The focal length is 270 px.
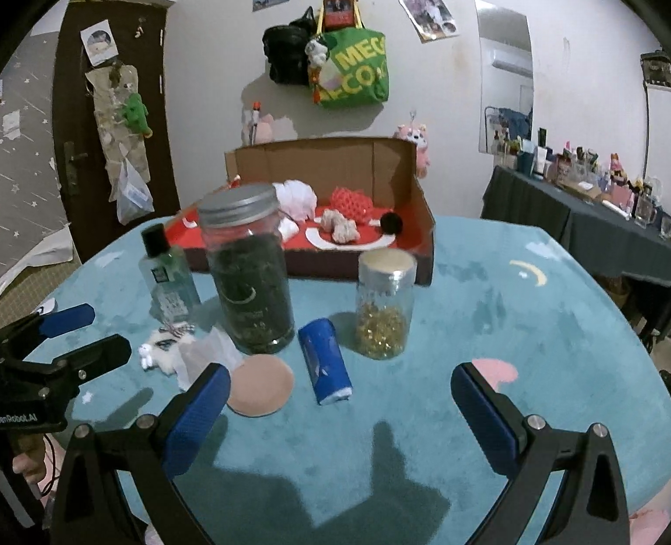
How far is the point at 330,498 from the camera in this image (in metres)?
0.110

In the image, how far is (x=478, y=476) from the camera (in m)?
0.110

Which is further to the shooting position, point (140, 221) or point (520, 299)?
point (140, 221)

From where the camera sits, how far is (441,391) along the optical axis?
0.171 meters

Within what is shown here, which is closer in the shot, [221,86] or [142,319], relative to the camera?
[142,319]

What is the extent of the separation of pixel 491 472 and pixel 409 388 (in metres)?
0.088

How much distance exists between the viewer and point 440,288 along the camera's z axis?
28.2 centimetres

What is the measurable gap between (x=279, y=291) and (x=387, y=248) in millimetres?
85

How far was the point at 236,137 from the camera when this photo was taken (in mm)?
1256

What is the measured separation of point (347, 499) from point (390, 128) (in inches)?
51.85

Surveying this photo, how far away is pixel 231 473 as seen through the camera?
0.121 m

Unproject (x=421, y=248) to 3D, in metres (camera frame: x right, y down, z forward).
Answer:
(0.086, -0.024, 0.260)

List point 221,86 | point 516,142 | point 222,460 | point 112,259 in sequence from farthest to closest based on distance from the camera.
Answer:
point 221,86, point 516,142, point 112,259, point 222,460

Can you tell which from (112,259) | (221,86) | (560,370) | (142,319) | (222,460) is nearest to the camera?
(222,460)

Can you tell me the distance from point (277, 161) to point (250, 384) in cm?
44.1

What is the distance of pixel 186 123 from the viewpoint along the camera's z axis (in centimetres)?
123.7

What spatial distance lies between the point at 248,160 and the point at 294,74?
770 mm

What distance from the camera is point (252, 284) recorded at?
176 millimetres

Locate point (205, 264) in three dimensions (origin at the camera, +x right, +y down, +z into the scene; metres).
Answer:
(-0.170, -0.013, 0.322)

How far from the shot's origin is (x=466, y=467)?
0.117 meters

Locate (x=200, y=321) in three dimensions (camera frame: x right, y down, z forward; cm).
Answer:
(-13.9, 4.9, 24.7)

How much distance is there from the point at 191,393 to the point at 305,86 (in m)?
1.368

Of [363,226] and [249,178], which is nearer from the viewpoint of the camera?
[363,226]
